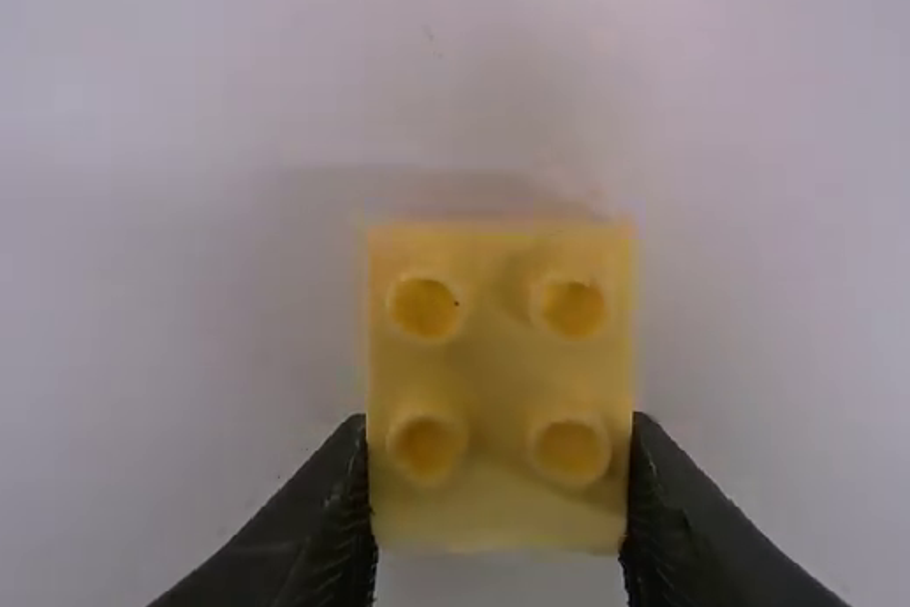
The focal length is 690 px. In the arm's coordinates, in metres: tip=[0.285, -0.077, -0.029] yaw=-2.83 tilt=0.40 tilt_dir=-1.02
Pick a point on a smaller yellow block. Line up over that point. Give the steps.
Smaller yellow block: at (499, 382)
Spot straight below the gripper: (495, 453)
Offset right in the image ≈ 0.002 m
Offset up in the image ≈ 0.015 m
Image right, in the arm's axes = (cos(yaw), sin(yaw)) = (cos(-2.83), sin(-2.83)) = (-0.952, -0.307)
Image up, in the arm's axes = (-sin(yaw), cos(yaw)) = (0.307, -0.952)
Move = offset right * image right + offset up * image up = 0.002 * (-0.952, -0.307) + 0.015 * (0.307, -0.952) = (0.003, -0.015) m
Goal = tip + move = (0.285, -0.077) + (0.003, -0.015) = (0.288, -0.092) m
Length of the move = sqrt(0.003^2 + (-0.015)^2) = 0.015 m
Already lined up (within 0.02 m)? 0.015 < 0.02, so yes
